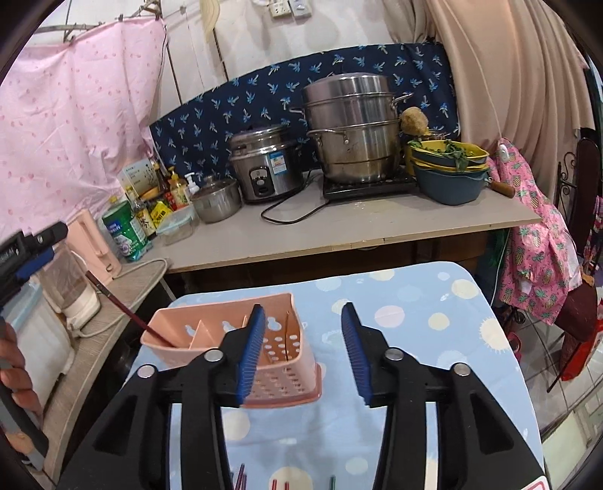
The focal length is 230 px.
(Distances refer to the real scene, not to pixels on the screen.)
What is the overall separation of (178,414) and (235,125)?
1.038 meters

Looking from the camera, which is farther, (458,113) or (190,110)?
(190,110)

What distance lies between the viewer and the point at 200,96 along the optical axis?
805mm

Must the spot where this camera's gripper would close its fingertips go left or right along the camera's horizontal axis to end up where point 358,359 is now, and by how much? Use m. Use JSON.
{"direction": "right", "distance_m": 0.021}

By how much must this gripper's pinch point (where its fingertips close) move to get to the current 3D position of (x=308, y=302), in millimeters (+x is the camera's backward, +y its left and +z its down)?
(-286, -9, 52)

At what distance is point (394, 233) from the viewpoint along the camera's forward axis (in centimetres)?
48.1

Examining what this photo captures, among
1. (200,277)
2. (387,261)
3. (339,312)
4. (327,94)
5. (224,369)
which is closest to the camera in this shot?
(224,369)

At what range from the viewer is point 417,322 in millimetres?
315

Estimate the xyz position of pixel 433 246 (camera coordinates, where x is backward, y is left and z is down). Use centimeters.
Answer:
(-61.3, -38.3, -2.1)

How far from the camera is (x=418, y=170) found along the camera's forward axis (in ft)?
1.837

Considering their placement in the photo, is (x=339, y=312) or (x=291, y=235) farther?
(x=291, y=235)

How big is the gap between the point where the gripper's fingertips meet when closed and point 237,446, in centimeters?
24.0

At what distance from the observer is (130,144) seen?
2.584 feet

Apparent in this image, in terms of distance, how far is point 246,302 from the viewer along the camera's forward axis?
0.239 metres

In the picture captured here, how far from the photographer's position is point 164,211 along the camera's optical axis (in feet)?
2.787

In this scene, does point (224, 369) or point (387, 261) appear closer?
point (224, 369)

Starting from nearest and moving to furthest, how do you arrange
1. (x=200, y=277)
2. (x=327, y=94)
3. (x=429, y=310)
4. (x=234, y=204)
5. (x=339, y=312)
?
(x=429, y=310)
(x=339, y=312)
(x=327, y=94)
(x=200, y=277)
(x=234, y=204)

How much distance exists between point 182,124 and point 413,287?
3.776 ft

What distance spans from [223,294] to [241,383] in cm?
45.8

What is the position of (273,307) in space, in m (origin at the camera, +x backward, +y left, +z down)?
(-0.243, 0.031, 0.057)

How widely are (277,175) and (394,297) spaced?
55.0 centimetres

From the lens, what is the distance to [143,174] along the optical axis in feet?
2.949

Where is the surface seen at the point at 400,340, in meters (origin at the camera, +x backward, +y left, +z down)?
(-0.298, -0.140, 0.125)

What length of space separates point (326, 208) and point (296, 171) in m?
0.222

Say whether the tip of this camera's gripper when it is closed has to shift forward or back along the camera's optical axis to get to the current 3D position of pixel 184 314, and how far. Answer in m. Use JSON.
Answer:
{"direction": "forward", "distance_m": 0.128}

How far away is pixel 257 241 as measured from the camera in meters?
0.589

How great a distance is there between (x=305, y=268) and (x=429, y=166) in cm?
42.6
